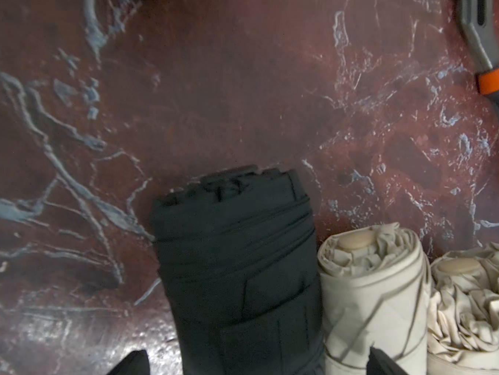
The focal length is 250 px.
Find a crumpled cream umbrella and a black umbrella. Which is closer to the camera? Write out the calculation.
Crumpled cream umbrella: pixel (484, 317), depth ≈ 13.0 cm
Black umbrella: pixel (239, 290), depth ≈ 8.3 cm
Depths: 8.3 < 13.0
Answer: black umbrella
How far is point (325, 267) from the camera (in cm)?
10.8
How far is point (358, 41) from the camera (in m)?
0.14
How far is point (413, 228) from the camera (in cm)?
16.8
